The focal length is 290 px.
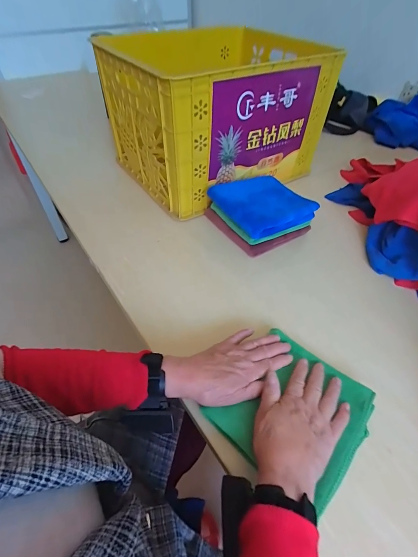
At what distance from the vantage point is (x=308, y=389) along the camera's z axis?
37.9cm

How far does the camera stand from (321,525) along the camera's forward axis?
320mm

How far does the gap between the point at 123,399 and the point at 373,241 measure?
0.591 m

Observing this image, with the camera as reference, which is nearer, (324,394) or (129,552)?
(129,552)

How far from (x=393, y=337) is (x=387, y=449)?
21.3 cm

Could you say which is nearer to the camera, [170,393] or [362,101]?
[170,393]

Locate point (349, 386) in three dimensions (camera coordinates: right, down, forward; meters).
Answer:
(0.194, 0.149, 0.401)

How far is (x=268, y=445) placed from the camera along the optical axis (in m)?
0.312

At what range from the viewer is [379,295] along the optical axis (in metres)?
0.565

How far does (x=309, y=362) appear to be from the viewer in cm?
42.4

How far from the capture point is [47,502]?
0.176 m

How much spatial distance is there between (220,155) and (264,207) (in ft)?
0.526

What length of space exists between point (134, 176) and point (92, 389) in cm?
65.7

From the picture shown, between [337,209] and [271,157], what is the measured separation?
22.0 cm

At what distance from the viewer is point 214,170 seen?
66.2 cm

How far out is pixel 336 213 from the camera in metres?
0.742

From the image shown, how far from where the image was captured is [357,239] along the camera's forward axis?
26.36 inches

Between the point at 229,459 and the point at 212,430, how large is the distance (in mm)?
37

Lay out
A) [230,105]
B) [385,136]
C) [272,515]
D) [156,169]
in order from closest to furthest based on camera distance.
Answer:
[272,515] → [230,105] → [156,169] → [385,136]

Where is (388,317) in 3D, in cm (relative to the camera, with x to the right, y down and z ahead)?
(33.3, 7.2, 53.9)

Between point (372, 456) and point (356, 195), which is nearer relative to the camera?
point (372, 456)

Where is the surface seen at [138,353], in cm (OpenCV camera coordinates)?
(-9.1, 9.7, 37.5)

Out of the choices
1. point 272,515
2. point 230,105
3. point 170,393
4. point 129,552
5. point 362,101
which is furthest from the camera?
point 362,101
